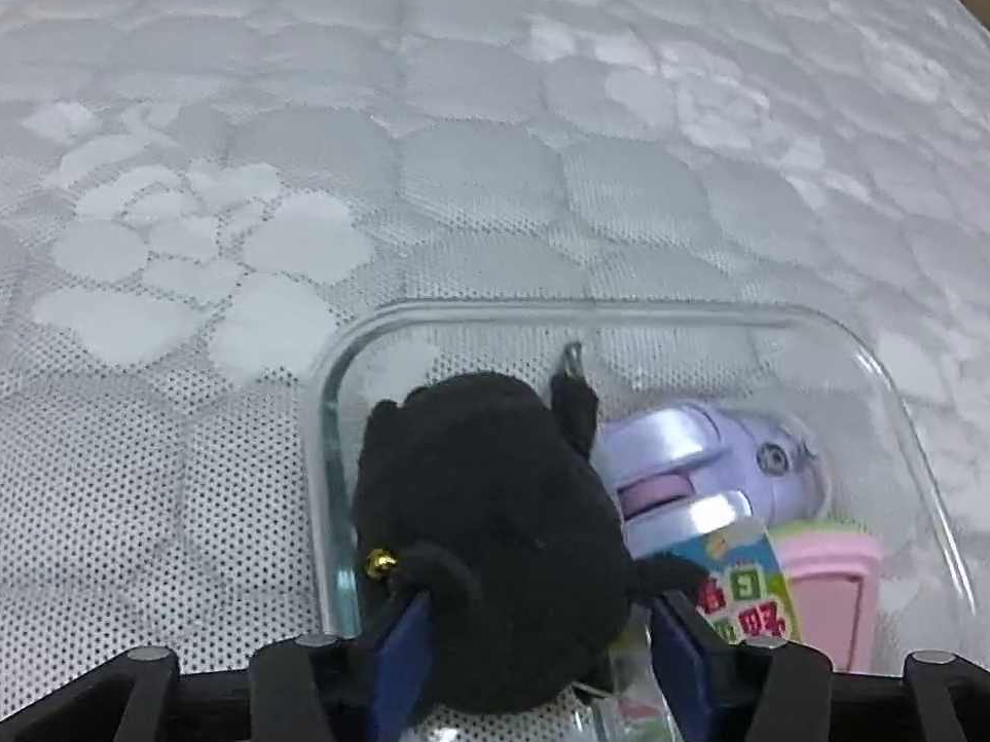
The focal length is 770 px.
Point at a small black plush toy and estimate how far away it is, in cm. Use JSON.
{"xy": [484, 507], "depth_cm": 17.5}
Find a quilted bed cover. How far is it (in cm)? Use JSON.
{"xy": [118, 71], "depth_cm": 29.0}
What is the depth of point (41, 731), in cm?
7.3
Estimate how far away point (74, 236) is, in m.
0.24
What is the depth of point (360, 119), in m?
0.32
